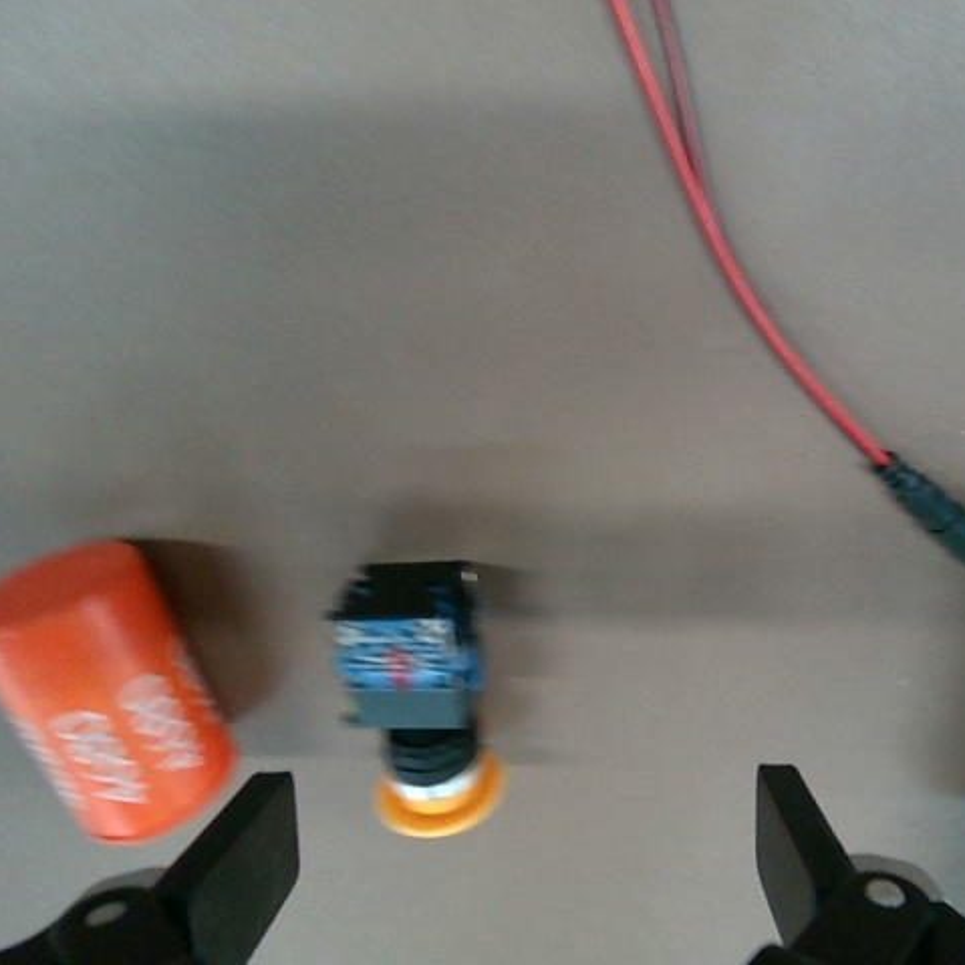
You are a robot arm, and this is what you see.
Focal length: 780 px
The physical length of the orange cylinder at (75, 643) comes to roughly 9cm.
